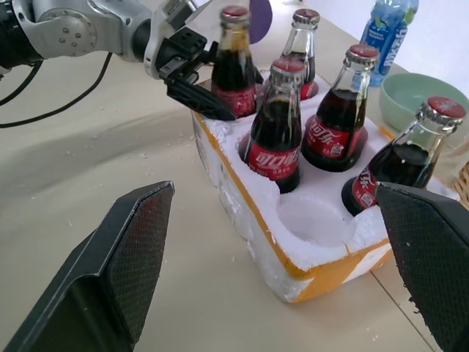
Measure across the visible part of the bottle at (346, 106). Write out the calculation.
Physical span ≈ 12.5 cm
Edges: (321, 168), (372, 47)
Span in the image = √((372 − 321)² + (168 − 47)²) = 131 px
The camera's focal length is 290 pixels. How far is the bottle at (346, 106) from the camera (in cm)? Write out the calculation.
Depth = focal length × physical span ÷ span in the image = 290 × 12.5 ÷ 131 = 27.7 cm
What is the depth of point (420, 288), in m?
0.076
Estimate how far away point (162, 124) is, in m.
0.454
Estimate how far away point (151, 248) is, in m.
0.080
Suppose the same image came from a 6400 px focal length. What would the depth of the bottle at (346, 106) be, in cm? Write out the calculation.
Depth = focal length × physical span ÷ span in the image = 6400 × 12.5 ÷ 131 = 610.7 cm
